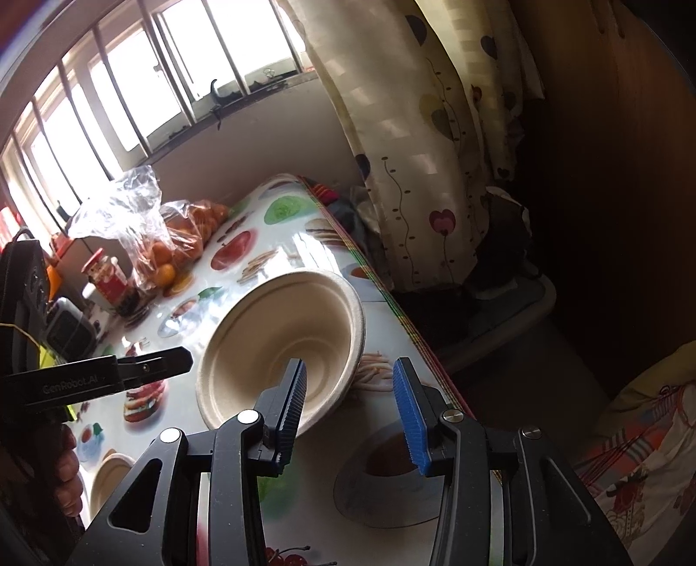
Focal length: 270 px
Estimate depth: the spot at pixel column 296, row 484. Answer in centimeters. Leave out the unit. 14.2
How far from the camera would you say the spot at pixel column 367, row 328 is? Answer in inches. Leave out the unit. 8.1
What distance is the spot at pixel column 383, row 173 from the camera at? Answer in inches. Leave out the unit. 14.7
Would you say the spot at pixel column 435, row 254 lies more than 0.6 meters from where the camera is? Nope.
